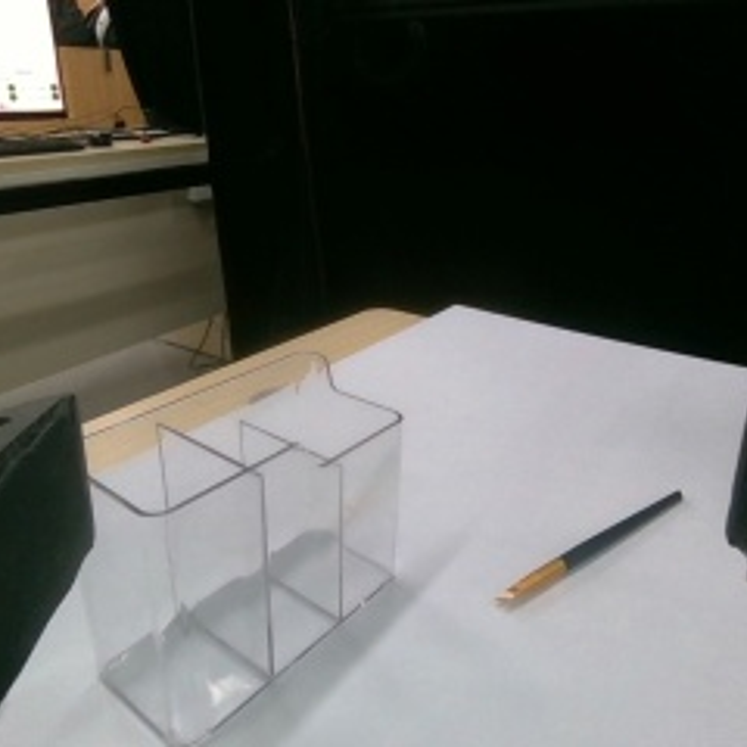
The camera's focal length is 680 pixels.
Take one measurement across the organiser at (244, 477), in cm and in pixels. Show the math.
Real size: about 13.0 cm
Edge pixels: (242, 375), (242, 704)
Size in pixels = 704 - 375 = 329 px
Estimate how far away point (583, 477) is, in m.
0.401
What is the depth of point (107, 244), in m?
1.651
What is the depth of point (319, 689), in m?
0.261
